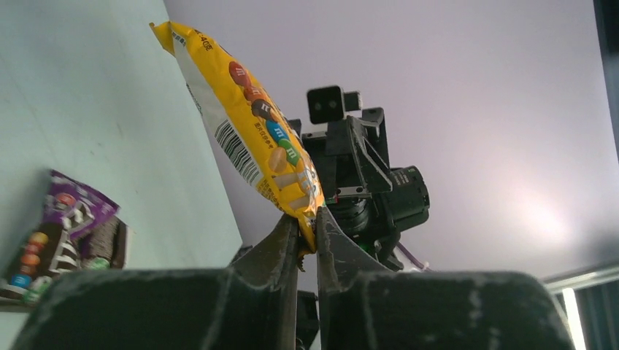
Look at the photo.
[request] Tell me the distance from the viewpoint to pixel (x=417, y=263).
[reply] 44.8 centimeters
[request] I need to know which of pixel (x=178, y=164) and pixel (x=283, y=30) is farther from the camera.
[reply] Pixel (x=283, y=30)
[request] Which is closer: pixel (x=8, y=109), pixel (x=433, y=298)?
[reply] Pixel (x=433, y=298)
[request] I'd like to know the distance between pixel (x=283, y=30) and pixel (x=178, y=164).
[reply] 40.6 centimeters
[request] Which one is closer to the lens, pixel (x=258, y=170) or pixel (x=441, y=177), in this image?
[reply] Pixel (x=258, y=170)
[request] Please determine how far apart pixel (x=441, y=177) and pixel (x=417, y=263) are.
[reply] 38.2 centimeters
